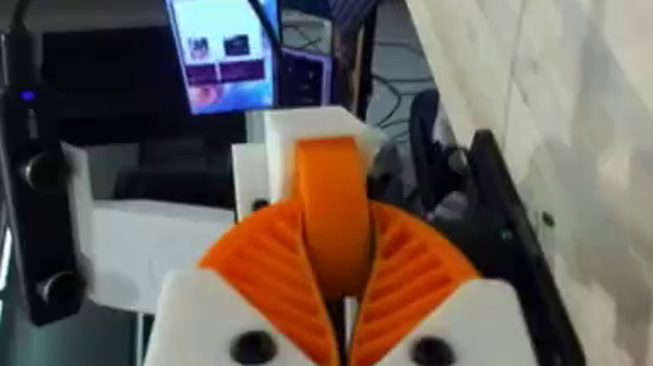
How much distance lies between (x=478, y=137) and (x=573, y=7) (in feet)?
0.529

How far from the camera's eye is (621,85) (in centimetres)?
31.6

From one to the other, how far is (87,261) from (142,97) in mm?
3256

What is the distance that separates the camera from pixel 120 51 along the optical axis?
3.457m

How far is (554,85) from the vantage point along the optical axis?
38.5 cm

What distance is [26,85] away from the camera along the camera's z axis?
0.309 m

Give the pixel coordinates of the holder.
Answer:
[294, 133]

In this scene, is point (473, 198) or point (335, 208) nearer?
point (335, 208)

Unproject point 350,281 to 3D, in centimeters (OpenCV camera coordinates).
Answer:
(0.7, 2.8, 17.6)

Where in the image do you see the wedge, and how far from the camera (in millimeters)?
(329, 191), 179 millimeters

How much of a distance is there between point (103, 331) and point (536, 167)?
2860 mm

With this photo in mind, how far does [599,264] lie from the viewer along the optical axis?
1.156ft

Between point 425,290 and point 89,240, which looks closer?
point 425,290

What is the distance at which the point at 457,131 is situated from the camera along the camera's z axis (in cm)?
57.8

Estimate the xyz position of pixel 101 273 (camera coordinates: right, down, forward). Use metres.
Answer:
(-0.115, 0.046, 0.319)

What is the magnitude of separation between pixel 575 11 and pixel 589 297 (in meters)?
0.167

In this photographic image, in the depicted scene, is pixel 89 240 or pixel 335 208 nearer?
pixel 335 208

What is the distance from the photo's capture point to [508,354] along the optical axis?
14.0 centimetres

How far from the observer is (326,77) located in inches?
81.87
